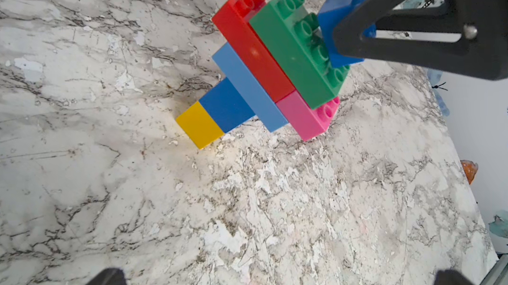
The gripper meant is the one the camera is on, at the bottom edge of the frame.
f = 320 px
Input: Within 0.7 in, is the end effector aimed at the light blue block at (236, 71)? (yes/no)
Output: No.
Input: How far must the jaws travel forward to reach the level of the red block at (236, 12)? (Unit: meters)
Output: 0.108 m.
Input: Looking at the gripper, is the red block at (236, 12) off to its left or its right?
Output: Left.
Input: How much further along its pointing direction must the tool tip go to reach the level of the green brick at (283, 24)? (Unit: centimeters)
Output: 10.2 cm.
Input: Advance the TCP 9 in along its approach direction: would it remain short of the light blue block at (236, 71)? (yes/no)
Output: No.
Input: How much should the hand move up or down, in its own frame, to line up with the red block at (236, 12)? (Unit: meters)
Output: 0.051 m up.
